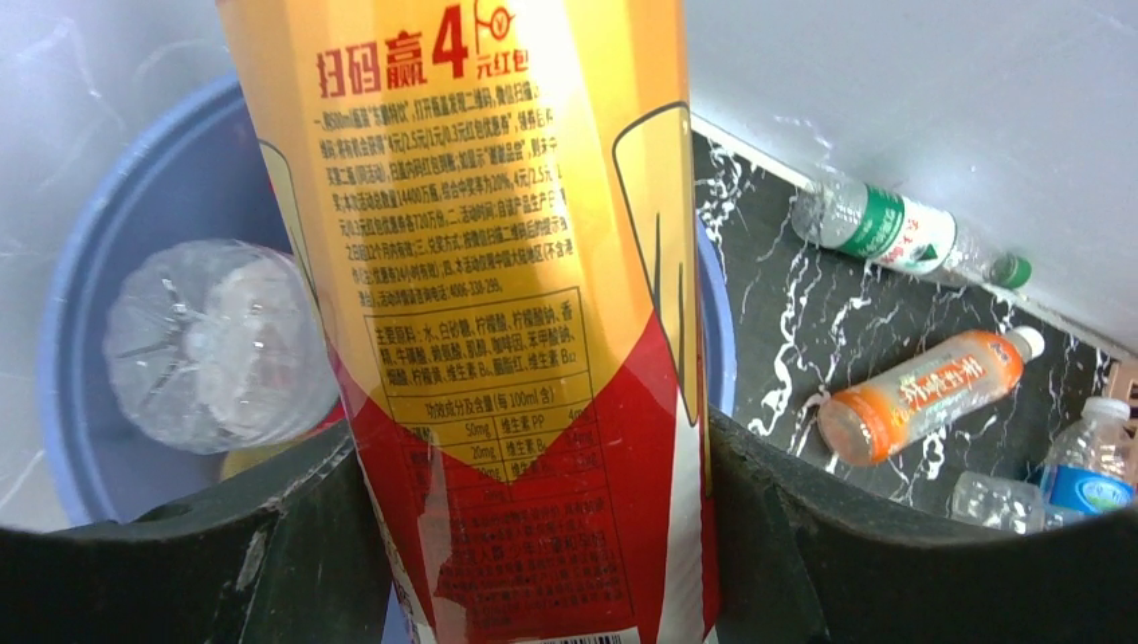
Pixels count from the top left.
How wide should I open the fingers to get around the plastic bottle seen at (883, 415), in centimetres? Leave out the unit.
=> 6.0
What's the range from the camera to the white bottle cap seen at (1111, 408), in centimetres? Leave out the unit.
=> 54.3
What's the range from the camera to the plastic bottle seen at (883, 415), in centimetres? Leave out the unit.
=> 47.2
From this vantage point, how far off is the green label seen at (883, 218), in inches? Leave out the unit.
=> 19.4
